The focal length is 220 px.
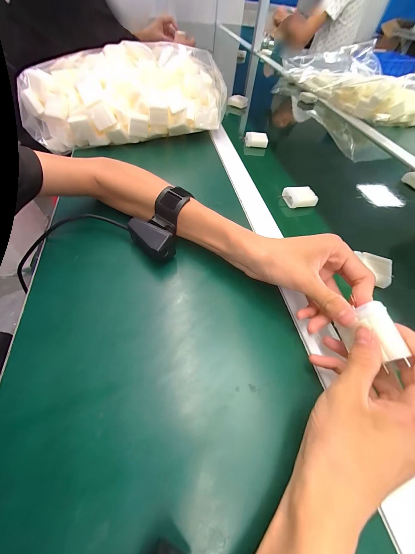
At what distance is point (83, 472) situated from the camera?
172mm

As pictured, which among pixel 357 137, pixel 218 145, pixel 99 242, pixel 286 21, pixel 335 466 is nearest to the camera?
pixel 335 466

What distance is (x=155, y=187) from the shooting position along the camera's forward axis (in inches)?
11.32

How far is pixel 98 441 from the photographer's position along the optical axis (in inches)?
7.25

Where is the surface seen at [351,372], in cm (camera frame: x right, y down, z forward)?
(11.0, 7.3, 17.0)

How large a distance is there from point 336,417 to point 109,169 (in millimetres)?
365

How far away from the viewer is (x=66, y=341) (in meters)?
0.228

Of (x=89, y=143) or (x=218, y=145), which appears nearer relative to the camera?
(x=89, y=143)

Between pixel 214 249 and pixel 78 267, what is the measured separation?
0.179 m

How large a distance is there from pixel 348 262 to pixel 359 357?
88 mm

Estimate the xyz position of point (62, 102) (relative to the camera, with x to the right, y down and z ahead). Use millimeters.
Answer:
(-268, -322, 409)

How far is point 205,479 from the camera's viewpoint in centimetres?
17.6

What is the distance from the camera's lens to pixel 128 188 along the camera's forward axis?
29.6cm

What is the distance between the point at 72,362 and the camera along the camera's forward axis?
8.58 inches

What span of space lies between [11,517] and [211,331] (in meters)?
0.204

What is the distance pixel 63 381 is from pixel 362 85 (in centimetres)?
100.3

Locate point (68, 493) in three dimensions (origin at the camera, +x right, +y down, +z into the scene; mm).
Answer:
(-103, 161, 165)

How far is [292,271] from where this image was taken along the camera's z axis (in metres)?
0.215

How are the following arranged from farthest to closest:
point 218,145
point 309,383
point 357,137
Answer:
point 357,137 > point 218,145 > point 309,383

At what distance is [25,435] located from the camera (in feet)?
0.597

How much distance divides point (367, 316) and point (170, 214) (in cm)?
23.4

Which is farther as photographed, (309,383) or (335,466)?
(309,383)

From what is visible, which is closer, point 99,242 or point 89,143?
point 99,242
